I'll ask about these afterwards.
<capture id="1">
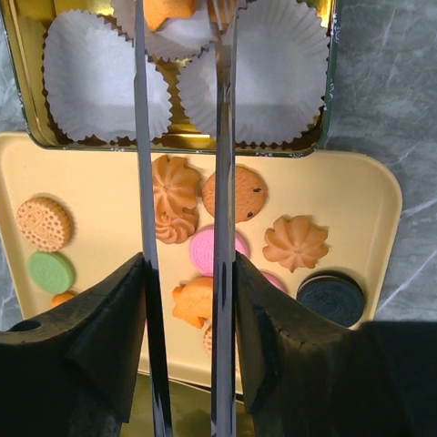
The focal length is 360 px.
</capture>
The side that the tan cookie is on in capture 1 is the left.
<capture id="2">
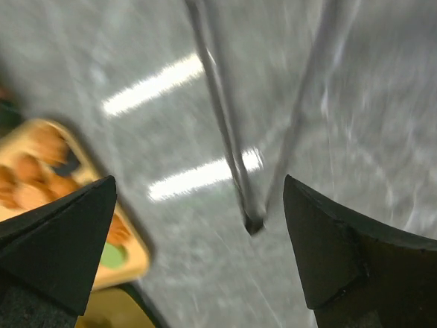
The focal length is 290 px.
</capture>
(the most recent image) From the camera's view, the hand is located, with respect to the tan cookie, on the right.
